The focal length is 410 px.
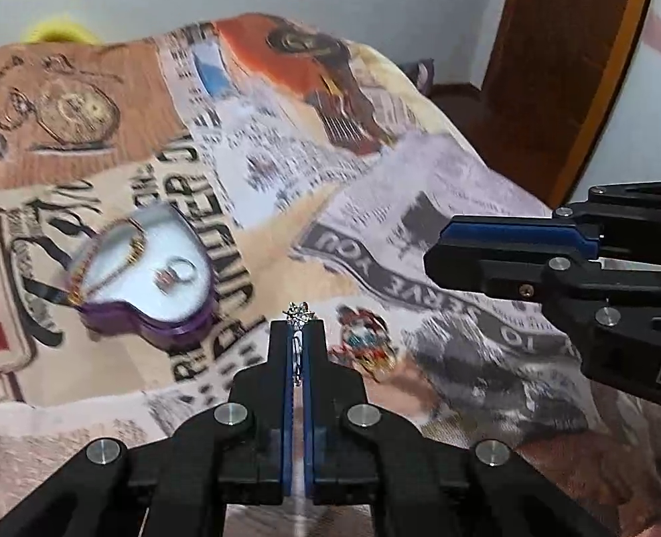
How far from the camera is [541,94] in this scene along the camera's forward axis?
172.2cm

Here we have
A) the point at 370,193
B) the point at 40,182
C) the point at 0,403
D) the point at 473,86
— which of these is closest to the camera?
the point at 0,403

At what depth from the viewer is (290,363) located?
4.11 inches

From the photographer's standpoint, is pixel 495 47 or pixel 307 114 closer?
pixel 307 114

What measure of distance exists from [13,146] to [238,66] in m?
0.41

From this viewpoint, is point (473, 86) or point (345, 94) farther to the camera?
point (473, 86)

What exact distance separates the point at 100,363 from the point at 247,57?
24.03 inches

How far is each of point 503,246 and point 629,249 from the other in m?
0.05

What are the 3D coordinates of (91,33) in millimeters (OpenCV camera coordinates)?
(-774, -754, 1011)

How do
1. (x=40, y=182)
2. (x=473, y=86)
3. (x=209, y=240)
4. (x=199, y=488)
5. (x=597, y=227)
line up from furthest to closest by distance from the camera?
(x=473, y=86)
(x=40, y=182)
(x=209, y=240)
(x=597, y=227)
(x=199, y=488)

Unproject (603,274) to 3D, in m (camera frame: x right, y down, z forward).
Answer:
(0.078, 0.004, 0.099)

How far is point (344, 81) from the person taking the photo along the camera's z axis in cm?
63.5

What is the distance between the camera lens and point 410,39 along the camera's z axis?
5.640 ft

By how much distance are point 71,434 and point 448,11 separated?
215.8 cm

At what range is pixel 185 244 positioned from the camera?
0.27 meters

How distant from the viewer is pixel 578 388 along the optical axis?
0.19 meters

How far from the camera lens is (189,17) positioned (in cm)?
116.6

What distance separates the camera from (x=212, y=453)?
70mm

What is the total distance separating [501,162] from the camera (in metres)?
1.73

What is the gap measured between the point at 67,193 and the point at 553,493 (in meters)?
0.43

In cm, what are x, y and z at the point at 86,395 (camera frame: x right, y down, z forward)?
(-14.2, 7.9, 20.5)

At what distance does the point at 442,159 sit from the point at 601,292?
35.8 cm
